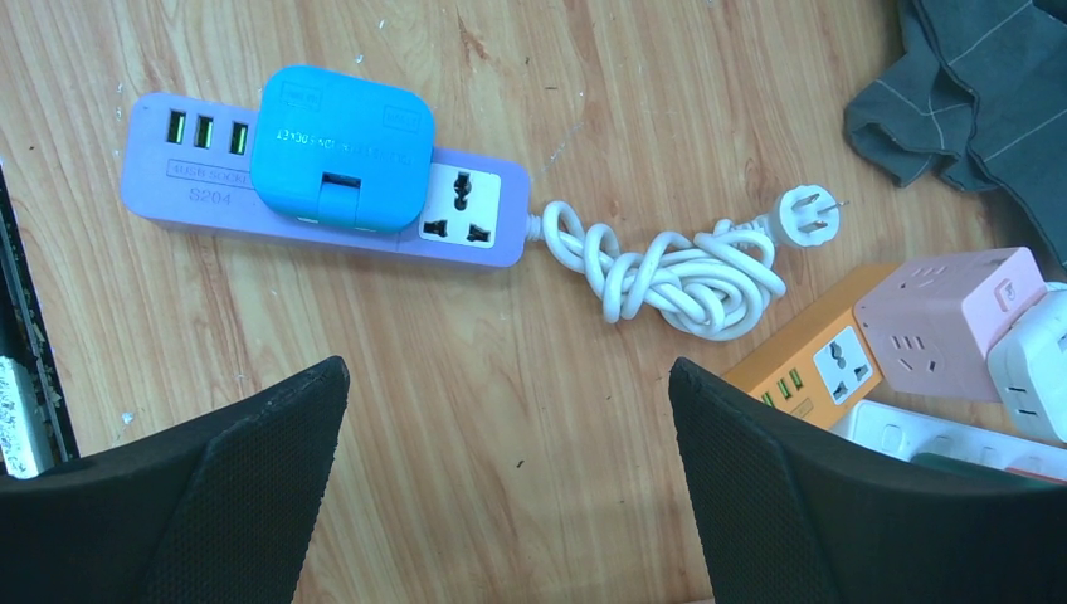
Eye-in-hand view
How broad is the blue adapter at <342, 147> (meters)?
0.064 m.
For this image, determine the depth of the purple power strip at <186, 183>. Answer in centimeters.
20.5 cm.
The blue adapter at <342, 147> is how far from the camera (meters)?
0.208 m.
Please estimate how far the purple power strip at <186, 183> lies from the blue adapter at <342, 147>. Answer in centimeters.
6.1 cm.
